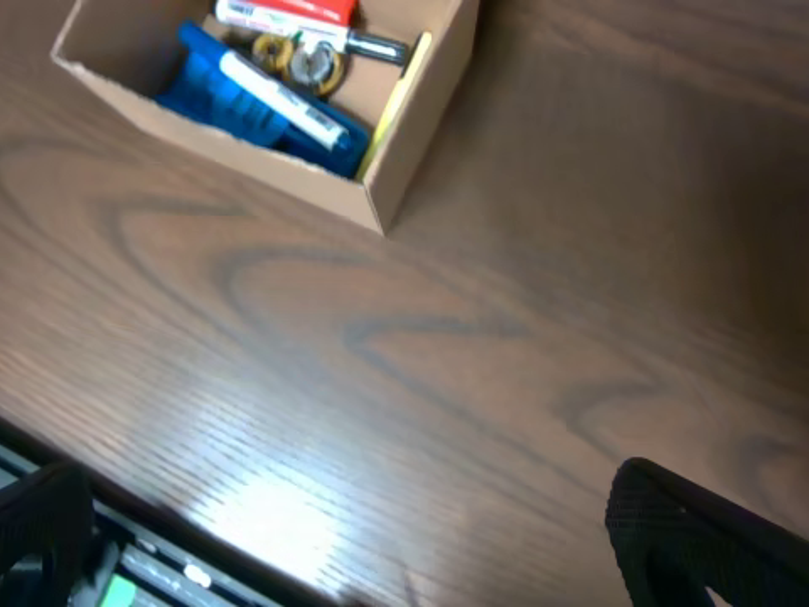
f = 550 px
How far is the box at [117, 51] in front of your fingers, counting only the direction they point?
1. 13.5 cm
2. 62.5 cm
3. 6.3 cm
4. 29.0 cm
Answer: 4
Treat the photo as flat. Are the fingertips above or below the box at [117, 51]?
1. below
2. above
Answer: 1
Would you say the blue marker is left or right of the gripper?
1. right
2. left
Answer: 2
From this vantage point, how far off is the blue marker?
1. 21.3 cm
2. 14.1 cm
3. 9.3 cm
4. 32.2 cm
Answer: 4
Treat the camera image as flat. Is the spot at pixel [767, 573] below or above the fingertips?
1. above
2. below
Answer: 2
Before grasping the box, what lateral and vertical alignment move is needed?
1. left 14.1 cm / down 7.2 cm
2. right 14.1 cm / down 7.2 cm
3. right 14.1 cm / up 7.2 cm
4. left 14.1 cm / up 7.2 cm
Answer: 4
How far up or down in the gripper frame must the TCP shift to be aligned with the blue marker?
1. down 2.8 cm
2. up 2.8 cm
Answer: 2
